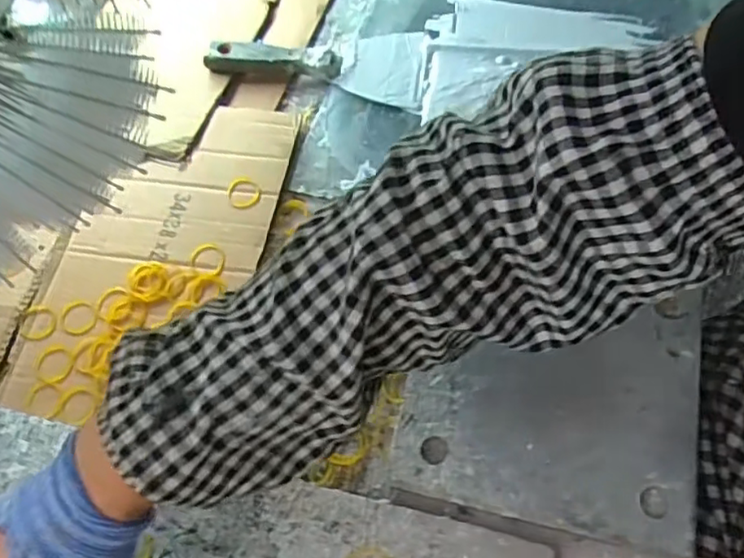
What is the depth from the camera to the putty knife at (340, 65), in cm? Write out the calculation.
Edges: (210, 44), (421, 87)
Real size across the line of sight ≈ 21.0 cm
Size in pixels = √((421 - 210)² + (87 - 44)²) = 215 px
Focal length ≈ 630 px
Distance = focal length × real size / size in pixels = 630 × 21.0 / 215 = 61.5 cm
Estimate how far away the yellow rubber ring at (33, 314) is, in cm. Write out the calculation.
Edges: (22, 321), (57, 321)
Real size across the line of sight ≈ 2.8 cm
Size in pixels = 57 - 22 = 35 px
Distance = focal length × real size / size in pixels = 630 × 2.8 / 35 = 50.4 cm
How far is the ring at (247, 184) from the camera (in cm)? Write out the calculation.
Edges: (227, 194), (261, 194)
Real size across the line of sight ≈ 3.0 cm
Size in pixels = 261 - 227 = 34 px
Distance = focal length × real size / size in pixels = 630 × 3.0 / 34 = 55.6 cm
